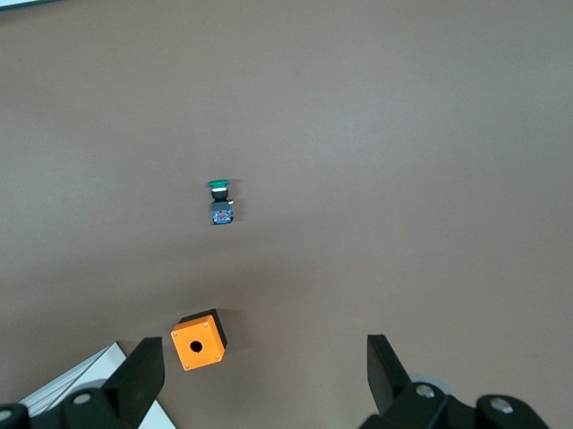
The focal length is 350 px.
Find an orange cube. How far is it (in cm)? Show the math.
Position in the image: (199, 339)
Endpoints: (191, 318), (207, 365)
Apparent size = √((207 - 191)² + (365 - 318)²) = 50 px
Actual size ≈ 8.7 cm
Depth = focal length × actual size / apparent size = 350 × 8.7 / 50 = 60.9 cm
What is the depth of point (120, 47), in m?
0.610
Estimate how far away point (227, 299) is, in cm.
67.0
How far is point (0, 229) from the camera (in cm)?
65.6
